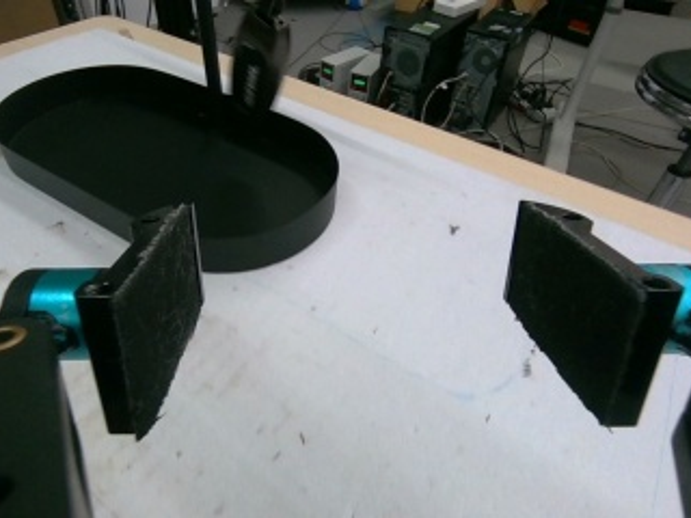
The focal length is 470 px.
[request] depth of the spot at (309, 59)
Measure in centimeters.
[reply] 221.8
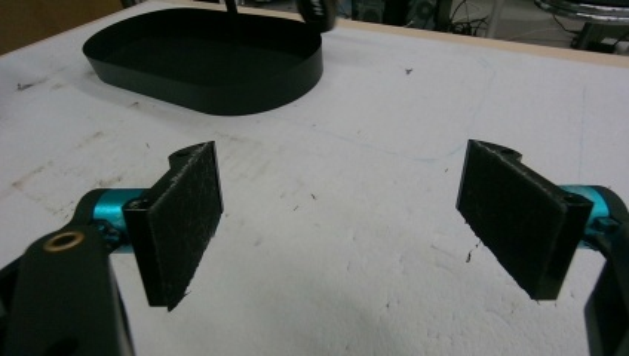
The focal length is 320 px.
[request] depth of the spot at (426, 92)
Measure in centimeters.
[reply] 28.8
